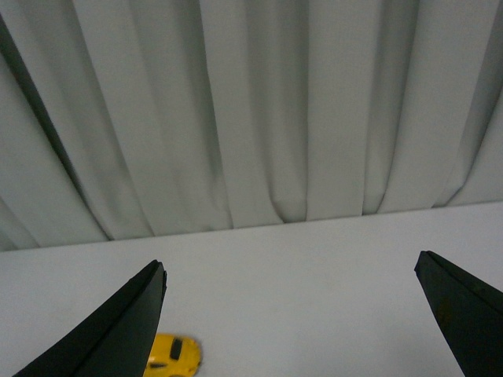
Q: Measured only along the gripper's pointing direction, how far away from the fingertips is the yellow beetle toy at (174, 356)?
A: 12.6 cm
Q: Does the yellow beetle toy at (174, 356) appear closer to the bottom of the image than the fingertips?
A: yes
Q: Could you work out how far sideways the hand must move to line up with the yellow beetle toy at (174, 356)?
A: left: 9.2 cm
